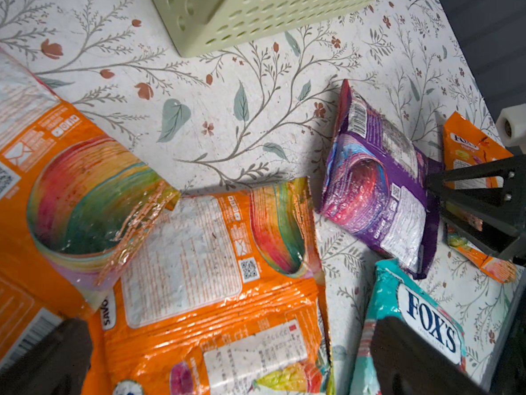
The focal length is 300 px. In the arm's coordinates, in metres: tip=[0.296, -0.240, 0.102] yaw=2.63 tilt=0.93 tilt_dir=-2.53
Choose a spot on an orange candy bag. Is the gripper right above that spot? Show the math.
Orange candy bag: pixel (472, 148)
Going straight down, the gripper lands at: (162, 311)
Error right in the image: about 0.405 m
Error up in the image: about 0.159 m
Image right, in the arm's axes = (cos(yaw), sin(yaw)) = (cos(2.63), sin(2.63)) = (-0.872, 0.490)
Image up, in the arm's axes = (-sin(yaw), cos(yaw)) = (-0.490, -0.872)
Move = error right * image right + error up * image up = 0.405 * (-0.872, 0.490) + 0.159 * (-0.490, -0.872) = (-0.431, 0.060) m
Goal = tip + move = (0.296, -0.240) + (-0.431, 0.060) = (-0.135, -0.180) m
Length of the move = sqrt((-0.431)^2 + 0.060^2) = 0.435 m
Lined up (within 0.02 m)? 0.435 >= 0.02, so no
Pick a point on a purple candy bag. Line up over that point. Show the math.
Purple candy bag: pixel (377, 202)
Going straight down, the gripper lands at: (162, 311)
Error right in the image: about 0.179 m
Error up in the image: about 0.068 m
Image right, in the arm's axes = (cos(yaw), sin(yaw)) = (cos(2.63), sin(2.63)) = (-0.872, 0.490)
Image up, in the arm's axes = (-sin(yaw), cos(yaw)) = (-0.490, -0.872)
Move = error right * image right + error up * image up = 0.179 * (-0.872, 0.490) + 0.068 * (-0.490, -0.872) = (-0.189, 0.028) m
Goal = tip + move = (0.296, -0.240) + (-0.189, 0.028) = (0.107, -0.212) m
Length of the move = sqrt((-0.189)^2 + 0.028^2) = 0.191 m
Already lined up (within 0.02 m)? 0.191 >= 0.02, so no
